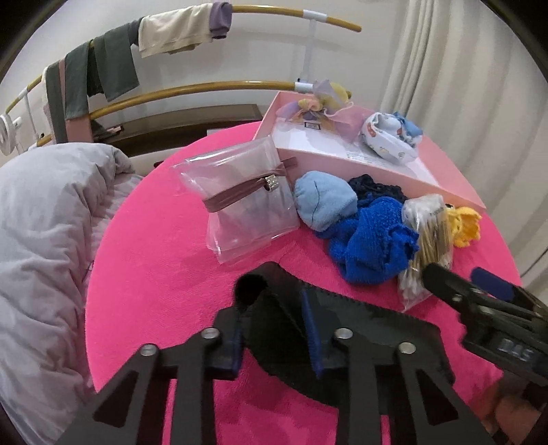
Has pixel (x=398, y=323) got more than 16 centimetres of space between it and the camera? No.
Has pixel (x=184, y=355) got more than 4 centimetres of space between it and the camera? Yes.
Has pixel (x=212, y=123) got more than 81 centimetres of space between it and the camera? Yes.
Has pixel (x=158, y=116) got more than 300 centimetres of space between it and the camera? No.
